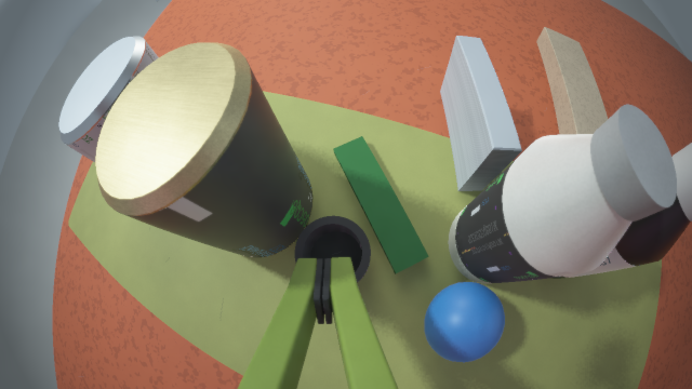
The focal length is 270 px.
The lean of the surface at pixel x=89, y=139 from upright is 1°.
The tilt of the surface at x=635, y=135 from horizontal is 0°.
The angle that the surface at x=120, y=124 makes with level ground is 0°.
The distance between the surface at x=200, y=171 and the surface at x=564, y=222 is 105 mm.
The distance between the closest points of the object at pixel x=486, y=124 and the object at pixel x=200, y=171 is 95 mm.
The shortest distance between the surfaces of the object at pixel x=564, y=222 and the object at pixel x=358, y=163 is 15 mm.
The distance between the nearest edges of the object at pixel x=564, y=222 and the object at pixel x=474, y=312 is 4 mm.
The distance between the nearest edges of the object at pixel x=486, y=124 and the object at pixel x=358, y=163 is 41 mm.
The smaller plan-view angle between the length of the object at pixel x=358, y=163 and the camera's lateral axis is 65°.
